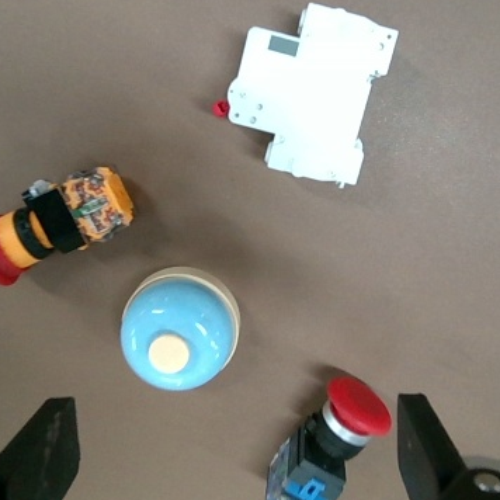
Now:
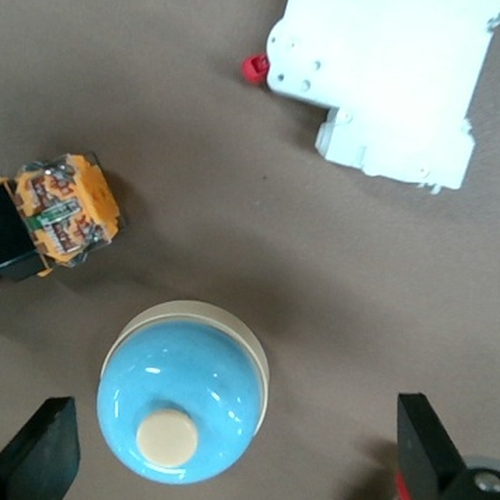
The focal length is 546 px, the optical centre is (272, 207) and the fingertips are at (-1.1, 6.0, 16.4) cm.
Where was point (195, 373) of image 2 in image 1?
[187, 313]
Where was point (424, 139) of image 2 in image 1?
[330, 153]
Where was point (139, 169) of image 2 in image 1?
[146, 175]
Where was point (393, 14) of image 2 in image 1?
[307, 74]
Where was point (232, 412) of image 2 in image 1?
[213, 341]
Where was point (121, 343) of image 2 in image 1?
[136, 295]
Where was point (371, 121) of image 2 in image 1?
[297, 141]
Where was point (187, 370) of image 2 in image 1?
[182, 311]
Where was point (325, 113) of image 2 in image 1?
[272, 134]
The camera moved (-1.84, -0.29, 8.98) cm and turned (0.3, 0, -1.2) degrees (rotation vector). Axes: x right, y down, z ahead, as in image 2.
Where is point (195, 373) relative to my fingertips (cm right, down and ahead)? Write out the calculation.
Same point in image 1: (187, 313)
Lens distortion: small
Corrected for the turn = (187, 313) rotated by (-0.3, 0, 1.2) degrees = (185, 314)
Shift in y = 314 − 373 = -59 px
Pixels from centre = 314 − 207 = 107 px
Depth = (focal length × move down − pixels from centre × move ahead) / shift = (546 × (-0.29) − 107 × 8.98) / (-59) = (-158.34 − 960.86) / (-59) = -1119.2 / (-59) = 19.0 cm
Right of the camera = (x − centre x) × depth / focal length = (195 − 272) × 19.0 / 546 = -2.7 cm
Down from the camera = (y − centre y) × depth / focal length = (373 − 207) × 19.0 / 546 = 5.8 cm
Offset = (right, down, depth) − fingertips = (-2.7, 5.8, 19.0) − (-1.1, 6.0, 16.4) = (-1.6, -0.2, 2.6) cm
Would the fingertips close on that exact spot? no
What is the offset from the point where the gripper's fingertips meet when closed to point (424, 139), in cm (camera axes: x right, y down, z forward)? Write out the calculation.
Same point in image 1: (330, 153)
Lens distortion: small
Corrected for the turn = (330, 153) rotated by (-0.3, 0, 1.2) degrees = (331, 157)
Shift in x = 331 − 424 = -93 px
Pixels from centre = 331 − 272 = 59 px
Depth = (focal length × move right − pixels from centre × move ahead) / shift = (546 × (-1.84) − 59 × 8.98) / (-93) = (-1004.64 − 529.82) / (-93) = -1534.46 / (-93) = 16.5 cm
Right of the camera = (x − centre x) × depth / focal length = (424 − 272) × 16.5 / 546 = 4.6 cm
Down from the camera = (y − centre y) × depth / focal length = (139 − 207) × 16.5 / 546 = -2.1 cm
Offset = (right, down, depth) − fingertips = (4.6, -2.1, 16.5) − (-1.1, 6.0, 16.4) = (5.7, -8.1, 0.1) cm
Would the fingertips close on that exact spot? no
